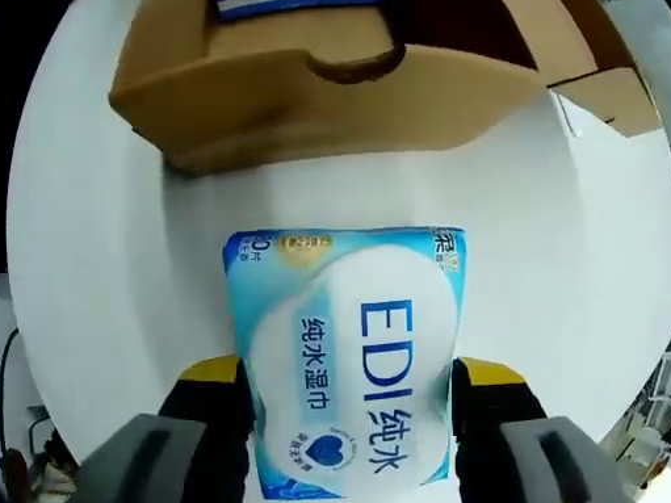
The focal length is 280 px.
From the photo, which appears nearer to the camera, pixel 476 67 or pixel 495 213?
pixel 476 67

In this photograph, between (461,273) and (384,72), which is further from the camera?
(461,273)

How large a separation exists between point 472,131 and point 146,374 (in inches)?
9.79

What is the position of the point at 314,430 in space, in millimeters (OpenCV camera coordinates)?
(-8, 65, 85)

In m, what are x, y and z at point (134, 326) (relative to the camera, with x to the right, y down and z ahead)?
(-0.129, 0.050, 0.139)

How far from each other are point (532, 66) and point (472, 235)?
111mm

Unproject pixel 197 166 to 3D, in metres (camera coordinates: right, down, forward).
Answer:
(-0.073, -0.044, 0.129)

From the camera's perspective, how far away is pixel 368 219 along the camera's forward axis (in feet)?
0.51

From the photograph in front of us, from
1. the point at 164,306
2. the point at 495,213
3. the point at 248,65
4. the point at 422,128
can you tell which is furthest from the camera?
the point at 495,213

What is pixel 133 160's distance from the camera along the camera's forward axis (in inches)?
5.45

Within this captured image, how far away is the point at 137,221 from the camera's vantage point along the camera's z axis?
140 mm

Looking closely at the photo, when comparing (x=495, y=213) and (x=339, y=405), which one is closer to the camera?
(x=339, y=405)

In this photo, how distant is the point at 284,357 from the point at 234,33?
0.21 meters

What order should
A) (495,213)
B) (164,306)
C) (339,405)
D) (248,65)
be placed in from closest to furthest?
(248,65) < (339,405) < (164,306) < (495,213)

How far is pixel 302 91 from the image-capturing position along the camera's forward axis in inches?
3.17

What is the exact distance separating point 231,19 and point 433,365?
0.822ft

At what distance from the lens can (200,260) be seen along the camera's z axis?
5.70 inches

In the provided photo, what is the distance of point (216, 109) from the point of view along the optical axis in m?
0.08

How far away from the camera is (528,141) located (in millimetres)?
167

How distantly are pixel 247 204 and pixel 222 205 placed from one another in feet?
0.05

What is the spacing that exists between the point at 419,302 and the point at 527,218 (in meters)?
0.14

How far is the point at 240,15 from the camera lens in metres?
0.14

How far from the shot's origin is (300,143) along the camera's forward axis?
5.00 inches
